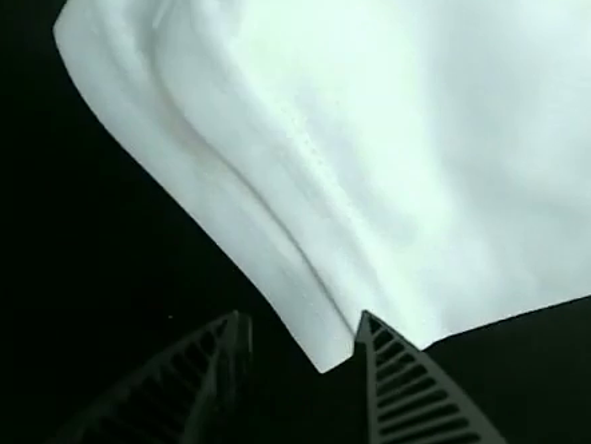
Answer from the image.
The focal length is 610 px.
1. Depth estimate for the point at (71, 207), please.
Around 165 mm.
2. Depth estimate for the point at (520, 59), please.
Around 136 mm.
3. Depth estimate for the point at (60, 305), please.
Around 183 mm.
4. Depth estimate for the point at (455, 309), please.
Around 169 mm.
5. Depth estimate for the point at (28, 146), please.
Around 156 mm.
